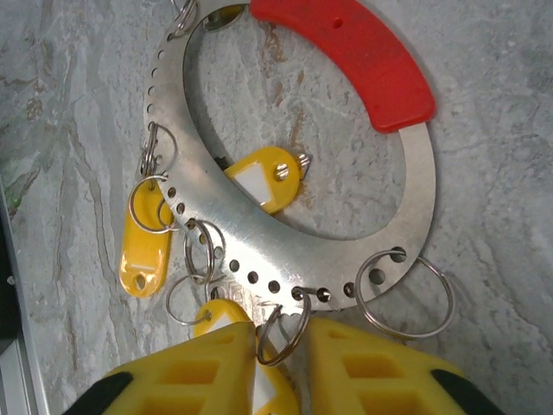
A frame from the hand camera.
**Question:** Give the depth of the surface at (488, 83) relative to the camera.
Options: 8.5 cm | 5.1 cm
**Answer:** 8.5 cm

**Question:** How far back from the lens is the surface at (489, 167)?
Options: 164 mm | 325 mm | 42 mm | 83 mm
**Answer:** 83 mm

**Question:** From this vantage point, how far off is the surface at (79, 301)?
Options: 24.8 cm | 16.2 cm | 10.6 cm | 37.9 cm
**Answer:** 16.2 cm

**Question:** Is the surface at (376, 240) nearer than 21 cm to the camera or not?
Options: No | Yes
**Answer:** Yes

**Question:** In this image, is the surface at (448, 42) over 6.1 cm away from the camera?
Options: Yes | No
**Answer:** Yes

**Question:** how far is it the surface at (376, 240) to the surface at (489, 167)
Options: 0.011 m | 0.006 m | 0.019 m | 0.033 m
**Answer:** 0.033 m

